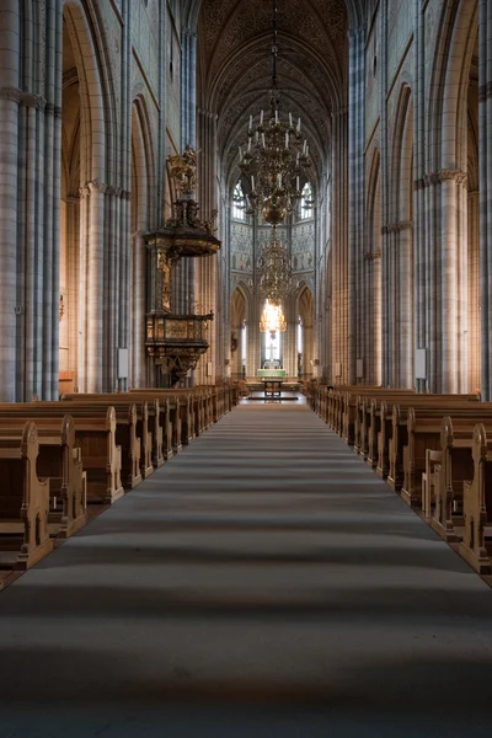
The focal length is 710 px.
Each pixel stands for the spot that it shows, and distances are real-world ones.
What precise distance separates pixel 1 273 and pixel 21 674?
28.9 feet

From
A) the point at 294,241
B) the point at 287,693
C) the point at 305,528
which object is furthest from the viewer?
the point at 294,241

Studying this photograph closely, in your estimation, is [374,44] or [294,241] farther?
[294,241]

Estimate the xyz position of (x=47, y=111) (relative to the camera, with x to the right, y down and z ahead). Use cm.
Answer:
(-335, -435, 1202)

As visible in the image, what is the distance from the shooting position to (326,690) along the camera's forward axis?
297 cm

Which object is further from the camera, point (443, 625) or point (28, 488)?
point (28, 488)

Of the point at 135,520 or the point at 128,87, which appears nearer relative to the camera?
the point at 135,520

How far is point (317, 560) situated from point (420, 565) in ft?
2.30

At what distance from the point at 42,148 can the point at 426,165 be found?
921cm

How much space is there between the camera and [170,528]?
19.8 feet

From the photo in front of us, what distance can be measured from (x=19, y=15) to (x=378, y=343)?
18.4m

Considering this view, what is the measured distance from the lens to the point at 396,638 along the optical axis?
3527 mm

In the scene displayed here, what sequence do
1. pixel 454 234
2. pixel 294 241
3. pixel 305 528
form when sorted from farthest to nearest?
pixel 294 241 → pixel 454 234 → pixel 305 528

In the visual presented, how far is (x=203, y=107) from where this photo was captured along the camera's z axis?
36531mm

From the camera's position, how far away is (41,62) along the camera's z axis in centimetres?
1179

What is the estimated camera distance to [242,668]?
10.4 ft

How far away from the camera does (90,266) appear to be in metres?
16.9

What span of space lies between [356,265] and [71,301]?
36.6ft

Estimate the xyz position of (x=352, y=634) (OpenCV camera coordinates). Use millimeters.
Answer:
(537, 1338, 3592)

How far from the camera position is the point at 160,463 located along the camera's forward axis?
998 cm

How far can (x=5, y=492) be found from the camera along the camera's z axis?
5535mm

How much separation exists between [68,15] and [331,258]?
23227 mm

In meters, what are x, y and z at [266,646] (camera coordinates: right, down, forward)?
(0.10, 1.34, 3.43)
